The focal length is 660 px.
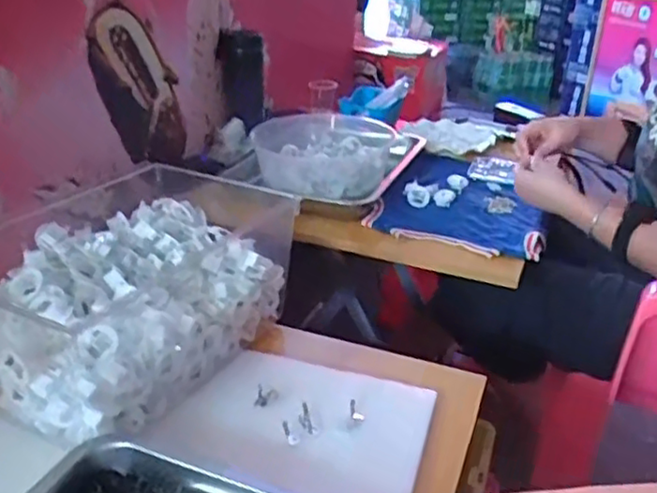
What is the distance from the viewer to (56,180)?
3.023ft

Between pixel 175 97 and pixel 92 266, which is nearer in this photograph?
pixel 92 266

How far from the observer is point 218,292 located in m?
0.688

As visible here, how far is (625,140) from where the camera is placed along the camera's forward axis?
3.666 ft

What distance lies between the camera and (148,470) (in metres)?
0.536

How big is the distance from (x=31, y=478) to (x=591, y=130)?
97.2cm

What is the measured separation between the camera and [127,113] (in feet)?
3.390

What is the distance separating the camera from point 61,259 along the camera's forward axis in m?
0.657

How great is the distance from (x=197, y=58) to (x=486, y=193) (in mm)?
557

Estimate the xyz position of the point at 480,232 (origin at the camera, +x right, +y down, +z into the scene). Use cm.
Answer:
(23.4, -2.1, 101.3)

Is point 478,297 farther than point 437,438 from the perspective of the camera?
Yes

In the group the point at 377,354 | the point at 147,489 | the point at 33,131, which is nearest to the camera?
the point at 147,489

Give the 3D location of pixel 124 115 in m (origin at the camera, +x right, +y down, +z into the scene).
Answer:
(-0.319, -0.204, 1.028)

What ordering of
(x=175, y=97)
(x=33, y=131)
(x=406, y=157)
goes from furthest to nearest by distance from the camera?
1. (x=406, y=157)
2. (x=175, y=97)
3. (x=33, y=131)

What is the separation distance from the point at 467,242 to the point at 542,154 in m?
0.252

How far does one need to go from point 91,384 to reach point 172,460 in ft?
0.295

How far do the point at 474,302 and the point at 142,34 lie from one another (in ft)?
2.298

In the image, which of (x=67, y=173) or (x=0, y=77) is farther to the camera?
(x=67, y=173)

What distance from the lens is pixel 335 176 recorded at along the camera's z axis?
3.587 feet

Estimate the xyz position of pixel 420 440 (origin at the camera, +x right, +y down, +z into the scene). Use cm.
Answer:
(8.8, 18.7, 63.3)

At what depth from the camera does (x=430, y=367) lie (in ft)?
2.355

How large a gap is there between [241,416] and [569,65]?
249.7 centimetres

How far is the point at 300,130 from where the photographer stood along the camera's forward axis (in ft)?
4.259
